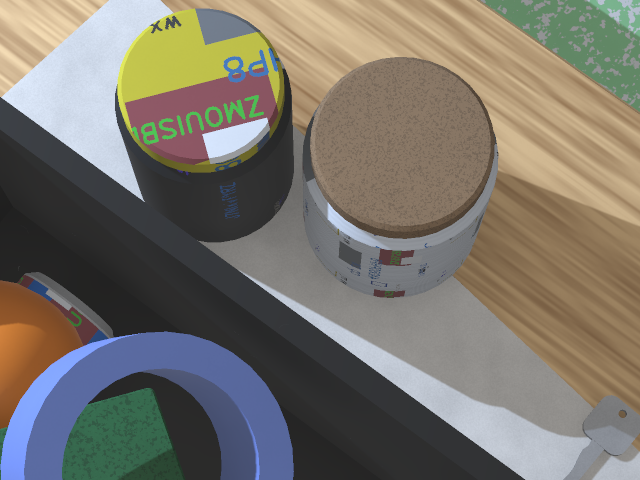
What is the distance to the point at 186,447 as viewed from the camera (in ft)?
2.594

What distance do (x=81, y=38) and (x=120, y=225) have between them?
215 millimetres

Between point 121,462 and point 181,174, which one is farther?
point 181,174

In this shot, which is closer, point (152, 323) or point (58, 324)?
point (58, 324)

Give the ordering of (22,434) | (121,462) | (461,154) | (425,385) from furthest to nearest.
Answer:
(425,385) > (461,154) > (121,462) > (22,434)

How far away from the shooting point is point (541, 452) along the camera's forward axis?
79.4 centimetres

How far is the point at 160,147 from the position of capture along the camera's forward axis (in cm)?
70.7

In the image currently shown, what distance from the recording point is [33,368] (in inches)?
26.67

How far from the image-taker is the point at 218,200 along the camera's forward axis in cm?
74.9

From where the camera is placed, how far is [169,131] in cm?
70.9

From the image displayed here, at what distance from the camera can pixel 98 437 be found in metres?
0.673

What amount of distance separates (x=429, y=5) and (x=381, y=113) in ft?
0.508

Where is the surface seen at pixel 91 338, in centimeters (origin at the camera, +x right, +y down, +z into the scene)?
(-10.5, 4.5, 76.1)

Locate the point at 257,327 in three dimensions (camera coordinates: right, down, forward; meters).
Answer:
(-0.025, 0.034, 0.654)

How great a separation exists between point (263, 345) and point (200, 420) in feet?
0.411

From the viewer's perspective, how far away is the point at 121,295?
810mm

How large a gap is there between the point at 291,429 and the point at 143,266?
129 millimetres

